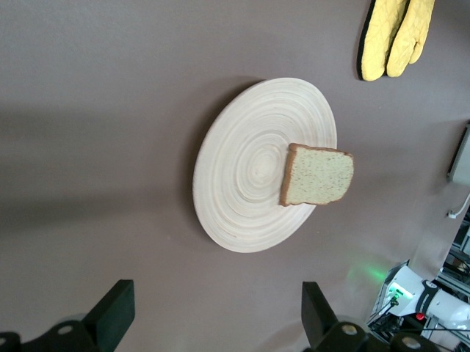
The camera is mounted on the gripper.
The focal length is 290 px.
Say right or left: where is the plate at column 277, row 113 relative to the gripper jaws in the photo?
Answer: Right
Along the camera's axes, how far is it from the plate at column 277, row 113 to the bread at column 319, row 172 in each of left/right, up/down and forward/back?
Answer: 0.085m to the right, 0.093m down, 0.068m forward
